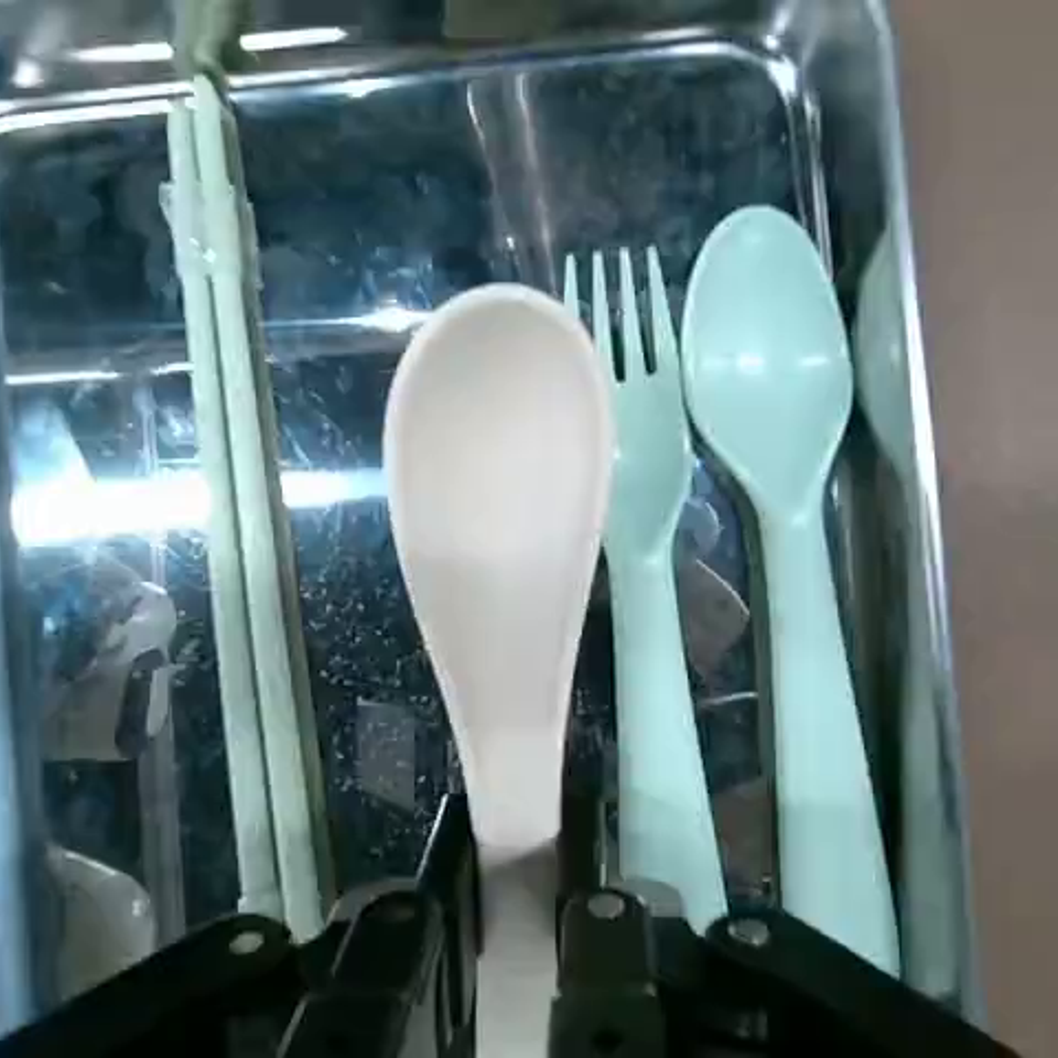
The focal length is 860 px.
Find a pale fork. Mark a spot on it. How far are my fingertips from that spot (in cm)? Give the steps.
Where the fingertips would meet: pixel (529, 831), depth ≈ 15.6 cm
Pale fork: pixel (640, 574), depth ≈ 17.0 cm
Forward = object depth - fingertip depth = 17.0 - 15.6 = 1.4 cm
Right of the fingertips ≈ 2.1 cm
Down from the fingertips ≈ -4.6 cm
Distance = √(forward² + right² + down²) = √(1.4² + 2.1² + (-4.6)²) = 5.2 cm
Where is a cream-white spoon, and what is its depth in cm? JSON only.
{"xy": [501, 532], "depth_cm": 14.0}
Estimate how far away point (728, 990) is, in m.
0.10
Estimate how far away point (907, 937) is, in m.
0.17
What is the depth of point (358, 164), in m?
0.18
